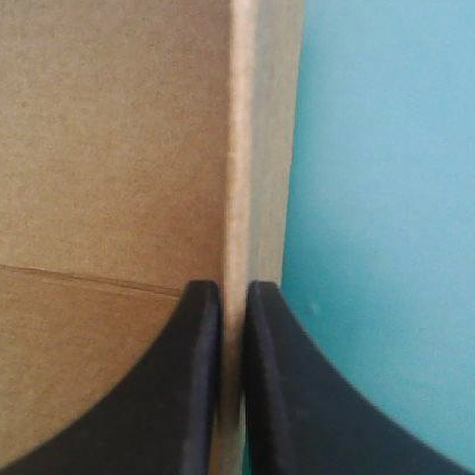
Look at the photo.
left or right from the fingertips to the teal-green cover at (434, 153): Right.
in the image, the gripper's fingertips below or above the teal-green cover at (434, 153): Below.
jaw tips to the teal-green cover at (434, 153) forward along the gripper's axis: 0.133 metres.
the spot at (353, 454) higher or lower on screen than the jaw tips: Lower.
